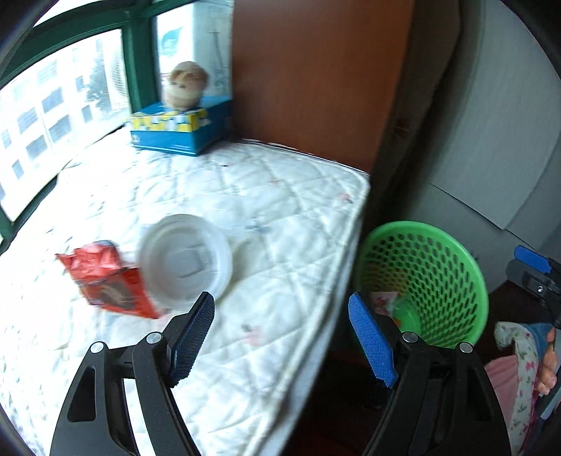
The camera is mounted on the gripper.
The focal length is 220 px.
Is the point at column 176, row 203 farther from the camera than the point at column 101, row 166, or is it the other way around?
The point at column 101, row 166

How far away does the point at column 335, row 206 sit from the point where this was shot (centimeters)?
29.7 cm

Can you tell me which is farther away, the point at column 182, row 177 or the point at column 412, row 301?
The point at column 412, row 301

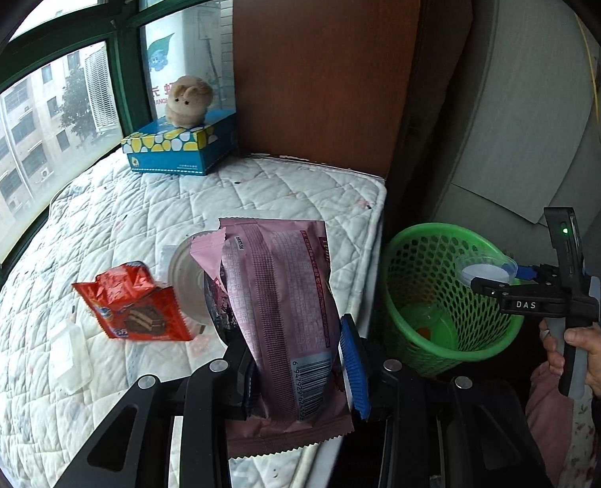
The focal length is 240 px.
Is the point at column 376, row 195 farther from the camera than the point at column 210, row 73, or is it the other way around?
The point at column 210, row 73

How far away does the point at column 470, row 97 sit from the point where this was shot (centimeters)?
42.5 cm

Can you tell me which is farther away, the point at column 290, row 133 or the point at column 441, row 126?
The point at column 441, row 126

